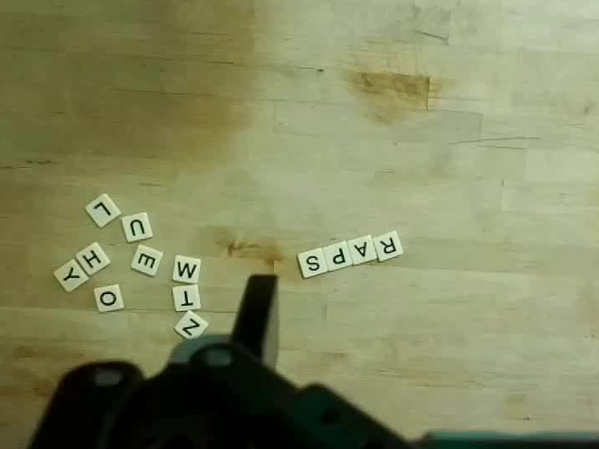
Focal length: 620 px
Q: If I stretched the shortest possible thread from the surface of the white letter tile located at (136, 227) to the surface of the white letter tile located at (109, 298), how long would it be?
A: 3.5 cm.
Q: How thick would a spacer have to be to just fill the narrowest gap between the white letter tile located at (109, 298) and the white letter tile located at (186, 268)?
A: 4.2 cm.
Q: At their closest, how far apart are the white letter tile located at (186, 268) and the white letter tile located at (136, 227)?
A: 2.4 cm.
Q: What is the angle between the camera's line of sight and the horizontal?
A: 82 degrees.
